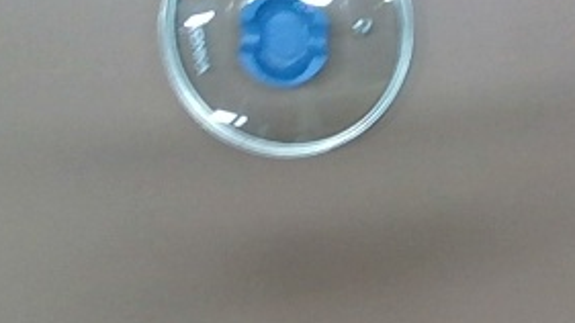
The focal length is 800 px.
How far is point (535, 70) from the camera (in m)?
0.56
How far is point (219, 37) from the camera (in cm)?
54.5
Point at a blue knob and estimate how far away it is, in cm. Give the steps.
Pixel: (285, 29)
Edge pixels: (242, 38), (328, 38)
Apparent size = 328 - 242 = 86 px
True size ≈ 5.4 cm
Distance = focal length × true size / apparent size = 800 × 5.4 / 86 = 50.2 cm
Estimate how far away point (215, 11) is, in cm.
54.1
